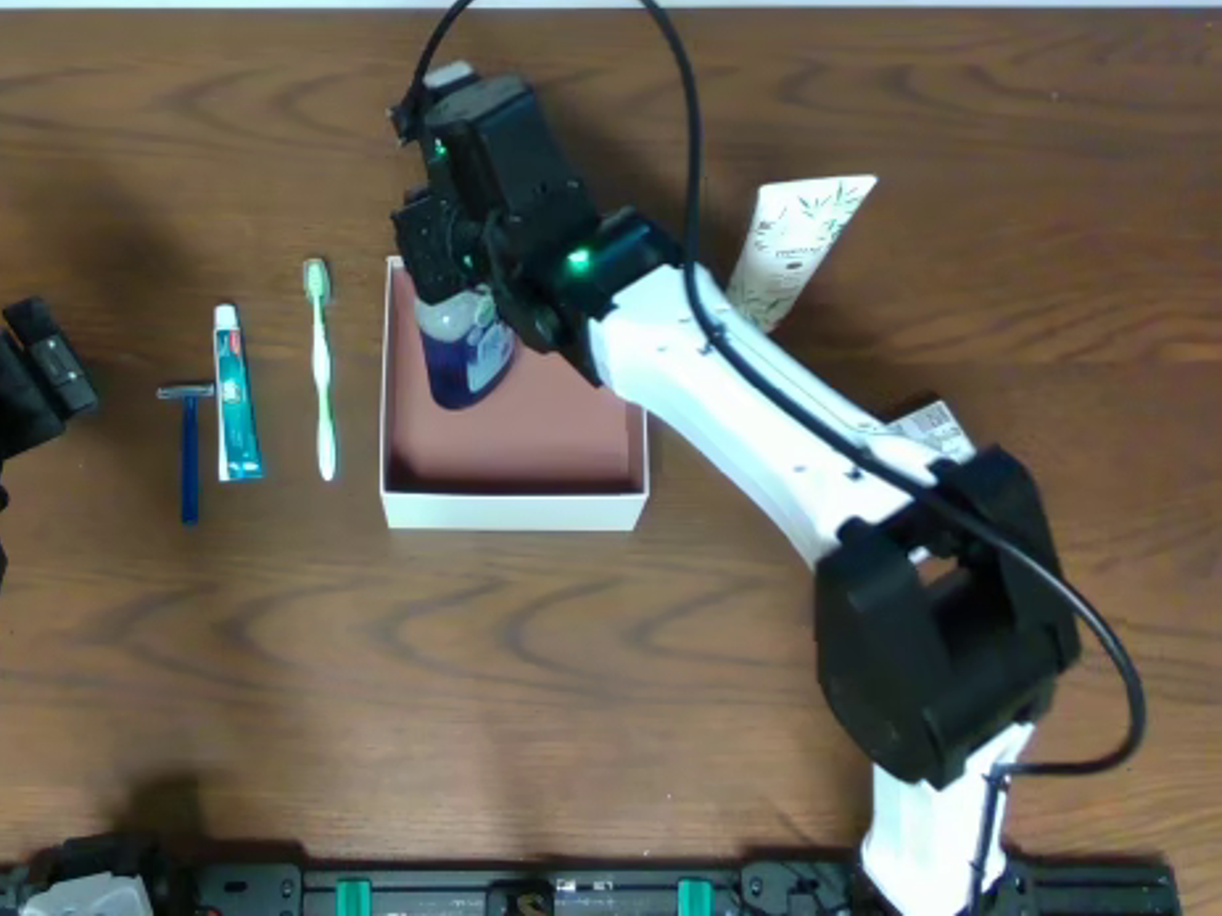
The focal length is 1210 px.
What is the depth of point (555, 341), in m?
0.616
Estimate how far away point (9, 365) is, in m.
0.627
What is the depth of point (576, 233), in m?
0.653
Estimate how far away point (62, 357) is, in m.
0.653
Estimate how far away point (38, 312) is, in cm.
64.5
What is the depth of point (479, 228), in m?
0.710
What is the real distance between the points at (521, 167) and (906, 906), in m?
0.453
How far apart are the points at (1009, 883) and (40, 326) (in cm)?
61.8
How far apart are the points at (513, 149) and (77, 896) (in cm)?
46.6
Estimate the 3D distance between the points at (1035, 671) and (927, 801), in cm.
8.9
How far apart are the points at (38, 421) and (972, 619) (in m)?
0.469
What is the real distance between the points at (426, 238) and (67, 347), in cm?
23.0
